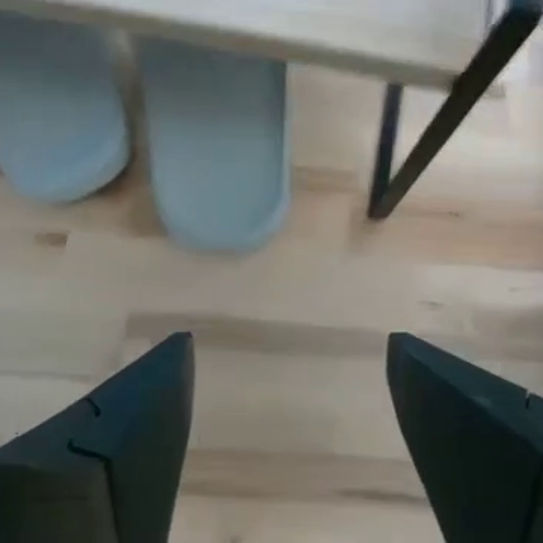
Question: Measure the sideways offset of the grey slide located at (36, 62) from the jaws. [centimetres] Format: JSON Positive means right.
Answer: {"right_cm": -14.5}

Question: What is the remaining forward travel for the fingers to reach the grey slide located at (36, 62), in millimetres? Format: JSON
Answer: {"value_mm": 224}

